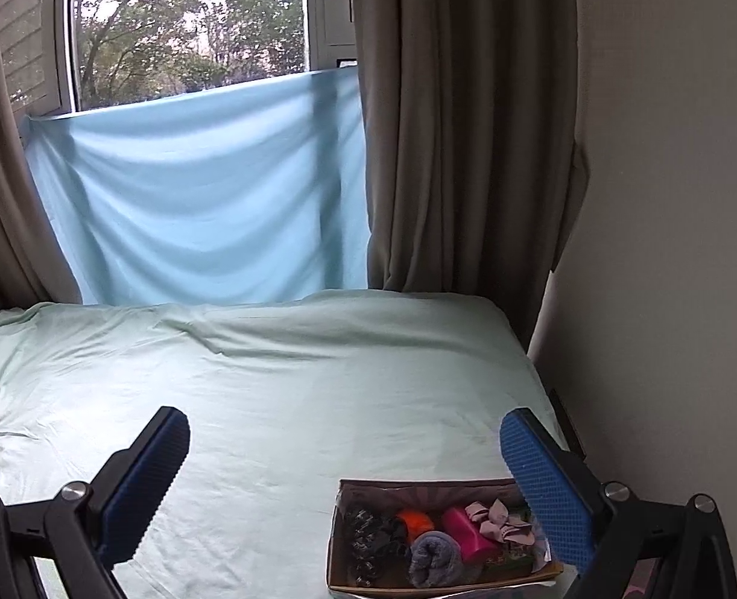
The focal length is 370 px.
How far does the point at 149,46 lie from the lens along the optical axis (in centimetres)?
69.5

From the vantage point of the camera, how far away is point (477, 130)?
733mm

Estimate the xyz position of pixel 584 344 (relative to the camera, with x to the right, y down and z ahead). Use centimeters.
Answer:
(49.6, 9.9, 74.2)

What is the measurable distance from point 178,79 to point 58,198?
0.555 meters

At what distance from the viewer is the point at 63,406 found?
0.583m

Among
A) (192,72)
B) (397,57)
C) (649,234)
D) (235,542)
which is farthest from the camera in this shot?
(192,72)

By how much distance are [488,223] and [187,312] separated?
0.781m

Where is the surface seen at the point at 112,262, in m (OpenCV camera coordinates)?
(-0.826, -0.123, 0.993)

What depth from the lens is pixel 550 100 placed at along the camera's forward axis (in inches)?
26.24

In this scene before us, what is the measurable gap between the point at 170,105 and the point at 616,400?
4.134 ft

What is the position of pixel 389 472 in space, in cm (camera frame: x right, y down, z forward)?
(3.7, 26.9, 53.6)

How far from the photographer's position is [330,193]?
3.158 ft

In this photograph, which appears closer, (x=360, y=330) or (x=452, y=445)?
(x=452, y=445)

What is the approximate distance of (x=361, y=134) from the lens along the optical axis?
87.5 centimetres

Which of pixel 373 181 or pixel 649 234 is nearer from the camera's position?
pixel 649 234

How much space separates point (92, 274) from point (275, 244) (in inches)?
26.51

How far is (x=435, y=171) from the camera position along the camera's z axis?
77.1 cm

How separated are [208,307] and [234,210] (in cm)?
29.6

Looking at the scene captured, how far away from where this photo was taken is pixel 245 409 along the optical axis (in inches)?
24.97

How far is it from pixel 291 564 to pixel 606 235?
0.815 metres

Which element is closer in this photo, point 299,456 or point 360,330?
point 299,456

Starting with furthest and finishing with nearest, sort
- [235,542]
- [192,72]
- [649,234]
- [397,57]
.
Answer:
[192,72] → [397,57] → [649,234] → [235,542]

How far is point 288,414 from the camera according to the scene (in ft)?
2.067
